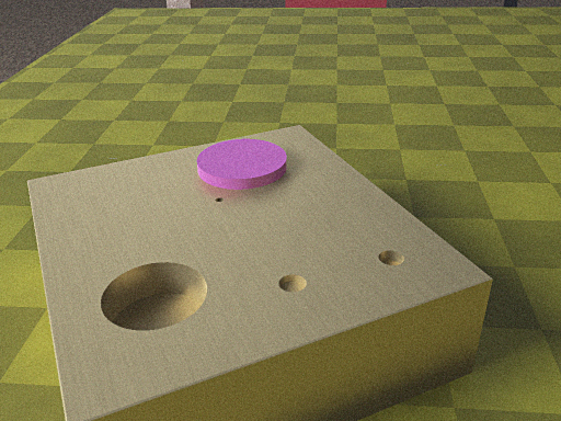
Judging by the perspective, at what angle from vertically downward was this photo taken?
around 58°
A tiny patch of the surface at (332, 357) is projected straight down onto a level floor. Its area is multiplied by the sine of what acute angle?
around 0°
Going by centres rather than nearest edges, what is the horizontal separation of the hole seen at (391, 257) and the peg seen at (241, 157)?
around 4 inches
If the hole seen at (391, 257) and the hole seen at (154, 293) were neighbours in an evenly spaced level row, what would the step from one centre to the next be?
around 4 inches
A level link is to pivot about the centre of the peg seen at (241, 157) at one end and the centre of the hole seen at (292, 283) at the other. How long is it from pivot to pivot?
around 4 inches
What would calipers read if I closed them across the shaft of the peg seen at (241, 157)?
around 2 inches
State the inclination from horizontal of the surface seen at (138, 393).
around 0°
